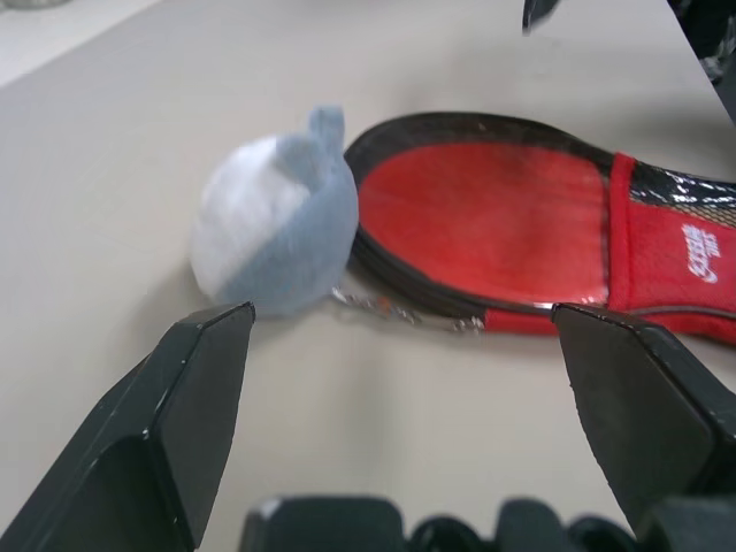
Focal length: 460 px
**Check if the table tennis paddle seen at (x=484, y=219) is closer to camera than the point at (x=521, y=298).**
No

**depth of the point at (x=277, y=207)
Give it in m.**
The depth is 0.165 meters.

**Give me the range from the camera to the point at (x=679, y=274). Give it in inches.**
Around 8.1 inches.

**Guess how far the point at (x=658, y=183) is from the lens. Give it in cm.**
24.9 centimeters.

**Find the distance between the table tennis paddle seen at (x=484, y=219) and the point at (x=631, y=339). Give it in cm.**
The distance is about 17.2 centimeters.

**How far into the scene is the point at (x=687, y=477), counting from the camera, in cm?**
Close to 6.2 centimeters.

